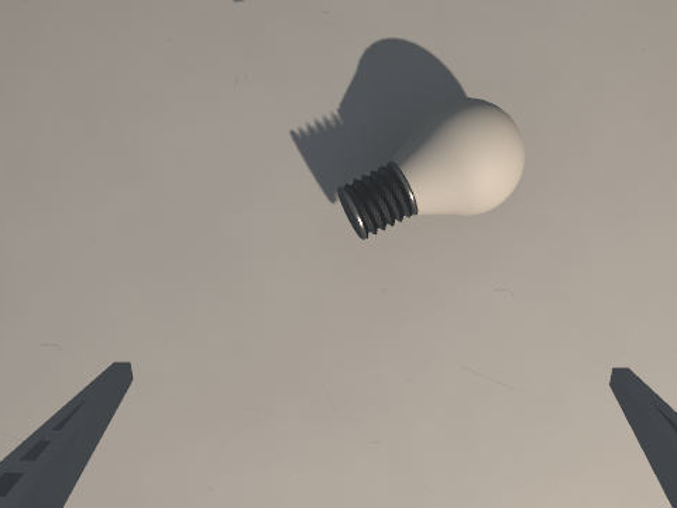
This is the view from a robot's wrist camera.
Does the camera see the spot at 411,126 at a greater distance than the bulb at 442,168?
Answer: yes
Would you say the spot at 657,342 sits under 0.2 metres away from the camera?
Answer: no
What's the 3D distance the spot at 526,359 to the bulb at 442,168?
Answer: Roughly 0.10 metres in a straight line.
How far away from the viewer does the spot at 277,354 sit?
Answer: Approximately 0.27 metres.
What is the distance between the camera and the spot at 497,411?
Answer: Somewhere near 0.27 metres.
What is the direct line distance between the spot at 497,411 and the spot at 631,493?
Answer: They're about 0.07 metres apart.
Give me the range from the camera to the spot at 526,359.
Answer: 0.27 metres.
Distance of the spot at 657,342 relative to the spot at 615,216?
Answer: ~0.06 metres
